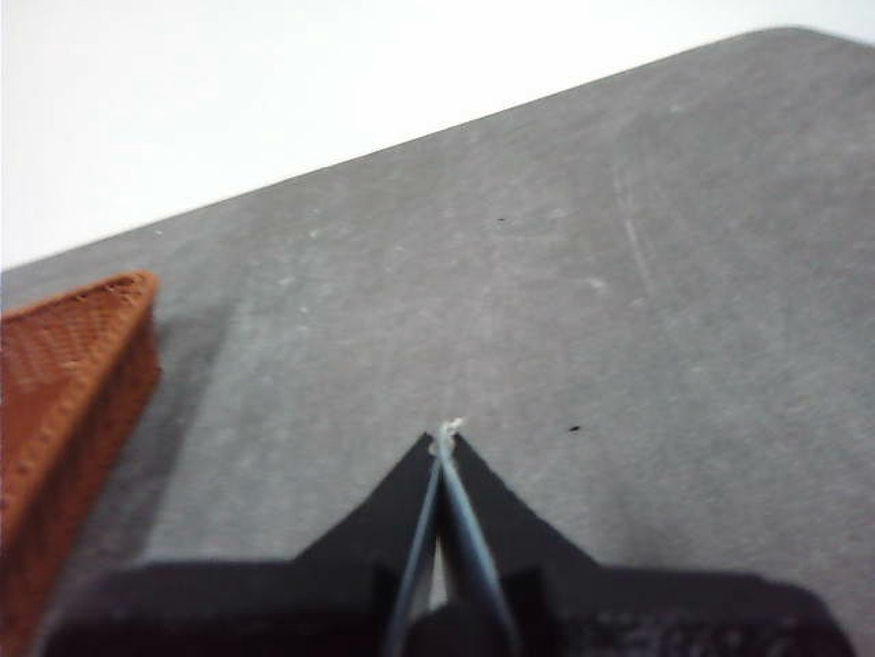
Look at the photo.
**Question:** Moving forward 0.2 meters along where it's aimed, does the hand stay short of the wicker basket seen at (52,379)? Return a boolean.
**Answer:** true

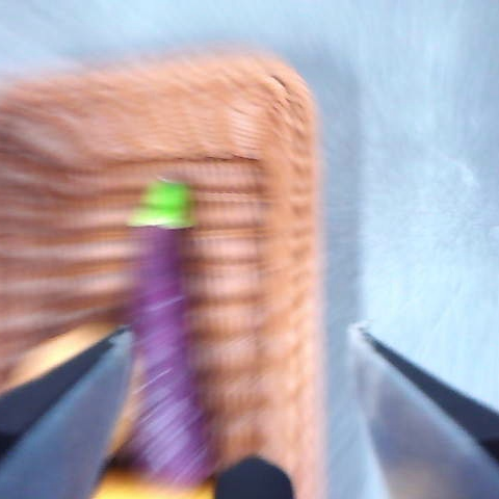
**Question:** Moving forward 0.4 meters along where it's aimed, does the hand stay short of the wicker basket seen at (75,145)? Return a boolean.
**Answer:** false

